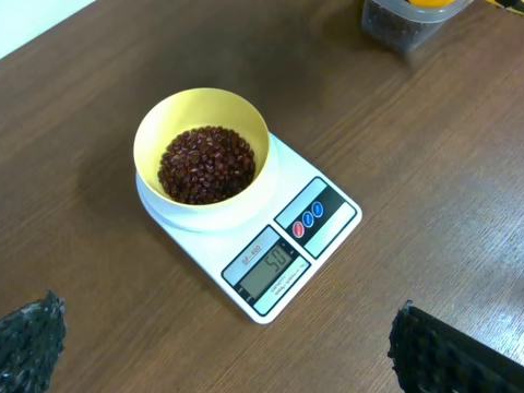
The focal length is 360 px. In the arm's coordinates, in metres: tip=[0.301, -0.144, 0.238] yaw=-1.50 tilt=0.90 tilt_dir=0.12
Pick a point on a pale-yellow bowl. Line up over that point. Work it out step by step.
Pale-yellow bowl: pixel (197, 108)
Going straight down, the gripper lands at: (247, 352)
Gap right in the picture ≈ -0.047 m
Gap up in the picture ≈ 0.216 m
Picture right, in the arm's axes = (cos(yaw), sin(yaw)) = (cos(-1.50), sin(-1.50)) = (0.071, -0.997)
Picture up, in the arm's axes = (-sin(yaw), cos(yaw)) = (0.997, 0.071)
Move = gap right * picture right + gap up * picture up = -0.047 * (0.071, -0.997) + 0.216 * (0.997, 0.071) = (0.212, 0.062) m
Goal = tip + move = (0.301, -0.144) + (0.212, 0.062) = (0.513, -0.082) m
Distance to move = sqrt(0.212^2 + 0.062^2) = 0.221 m
Lined up already (within 0.02 m)? 0.221 >= 0.02, so no
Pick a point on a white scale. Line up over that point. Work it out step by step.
White scale: pixel (260, 257)
Going straight down, the gripper lands at: (247, 352)
Gap right in the picture ≈ 0.013 m
Gap up in the picture ≈ 0.081 m
Picture right, in the arm's axes = (cos(yaw), sin(yaw)) = (cos(-1.50), sin(-1.50)) = (0.071, -0.997)
Picture up, in the arm's axes = (-sin(yaw), cos(yaw)) = (0.997, 0.071)
Move = gap right * picture right + gap up * picture up = 0.013 * (0.071, -0.997) + 0.081 * (0.997, 0.071) = (0.082, -0.007) m
Goal = tip + move = (0.301, -0.144) + (0.082, -0.007) = (0.383, -0.151) m
Distance to move = sqrt(0.082^2 + (-0.007)^2) = 0.082 m
Lined up already (within 0.02 m)? 0.082 >= 0.02, so no
